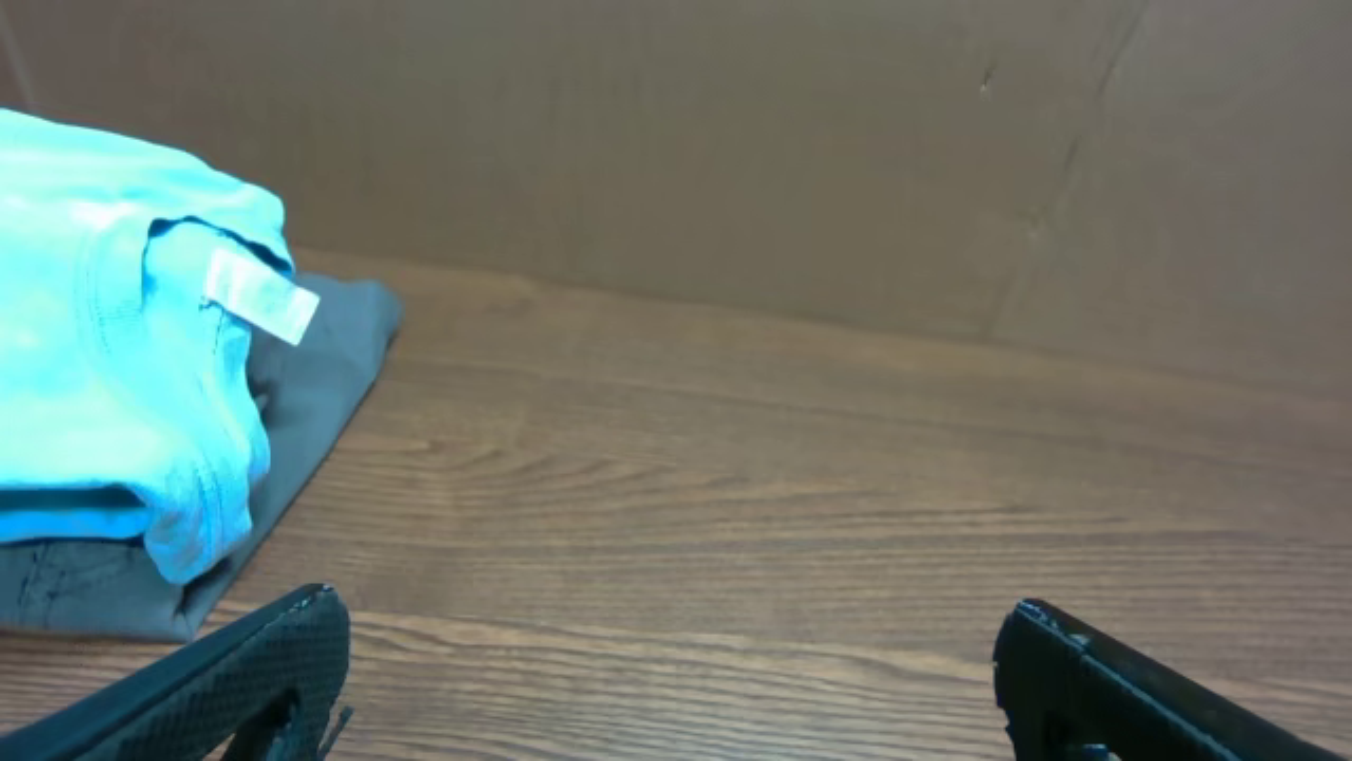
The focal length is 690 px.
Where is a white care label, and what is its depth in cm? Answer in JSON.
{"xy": [256, 294], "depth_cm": 30.7}
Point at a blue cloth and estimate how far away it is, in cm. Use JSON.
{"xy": [134, 440], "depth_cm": 23.5}
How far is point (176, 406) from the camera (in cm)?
26.1
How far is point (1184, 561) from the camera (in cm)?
41.9
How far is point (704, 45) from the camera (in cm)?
51.5
